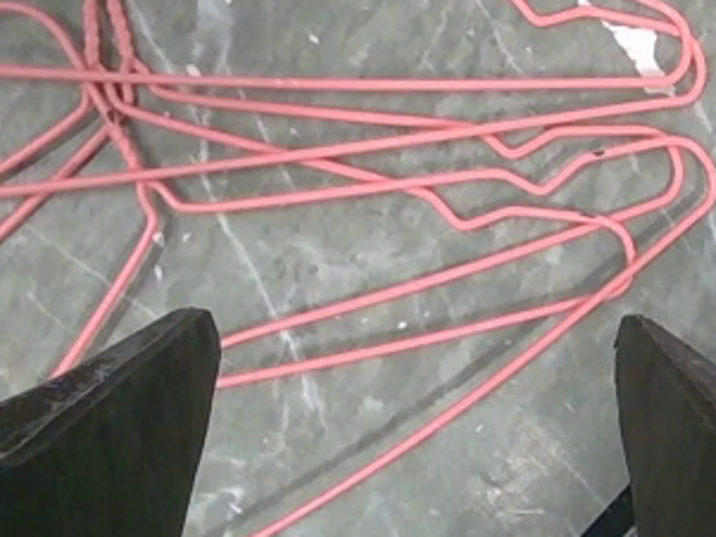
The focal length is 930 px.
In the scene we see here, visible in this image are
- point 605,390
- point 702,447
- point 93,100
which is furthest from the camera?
point 605,390

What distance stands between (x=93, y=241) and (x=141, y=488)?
264 millimetres

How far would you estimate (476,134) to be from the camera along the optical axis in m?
0.372

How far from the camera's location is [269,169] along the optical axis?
377 millimetres

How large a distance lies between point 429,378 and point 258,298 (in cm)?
7.7

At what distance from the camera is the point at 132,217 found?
0.376 metres

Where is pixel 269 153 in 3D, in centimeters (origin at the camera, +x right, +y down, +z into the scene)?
(-3.4, -4.6, 37.3)

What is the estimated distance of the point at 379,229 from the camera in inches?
14.96

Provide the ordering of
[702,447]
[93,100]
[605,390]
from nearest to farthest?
1. [702,447]
2. [93,100]
3. [605,390]

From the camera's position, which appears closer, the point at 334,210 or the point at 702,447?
the point at 702,447

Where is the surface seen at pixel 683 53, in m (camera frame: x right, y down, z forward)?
(0.136, -0.090, 0.375)

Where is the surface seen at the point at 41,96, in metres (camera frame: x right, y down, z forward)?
(-0.122, -0.067, 0.371)

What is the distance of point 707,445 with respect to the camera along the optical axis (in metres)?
0.104

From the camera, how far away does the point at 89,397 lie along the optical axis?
111mm

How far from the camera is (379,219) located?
1.246 ft

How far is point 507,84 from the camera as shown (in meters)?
0.371

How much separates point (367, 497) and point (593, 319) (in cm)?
11.9

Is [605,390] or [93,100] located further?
[605,390]

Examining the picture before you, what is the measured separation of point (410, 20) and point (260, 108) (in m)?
0.071

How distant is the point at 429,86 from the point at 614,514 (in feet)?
0.652

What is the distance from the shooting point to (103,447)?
0.370 feet

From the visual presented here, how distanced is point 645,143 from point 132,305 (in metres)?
0.217

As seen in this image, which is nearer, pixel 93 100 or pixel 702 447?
pixel 702 447
